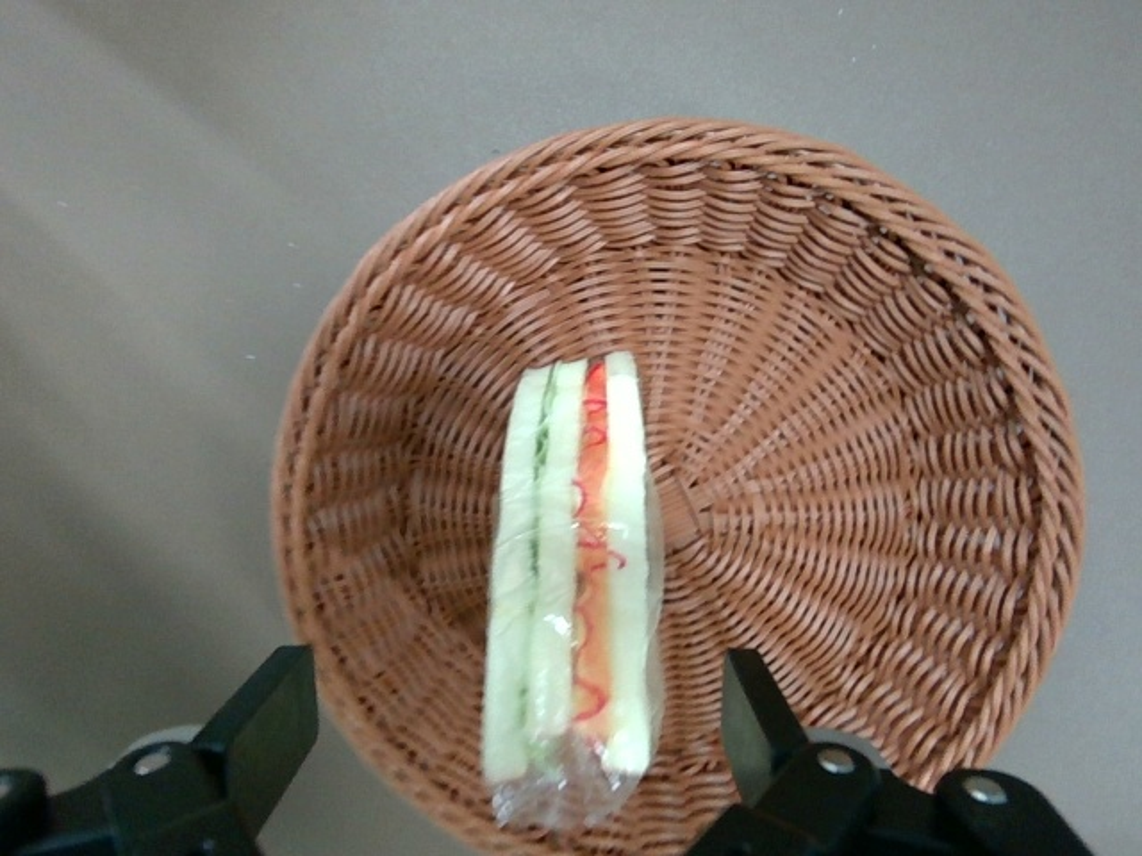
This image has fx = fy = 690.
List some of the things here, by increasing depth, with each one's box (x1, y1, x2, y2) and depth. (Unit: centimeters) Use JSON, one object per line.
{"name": "wrapped sandwich", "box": [482, 353, 662, 827], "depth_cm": 19.5}
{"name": "brown wicker basket", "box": [273, 119, 1083, 854], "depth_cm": 28.2}

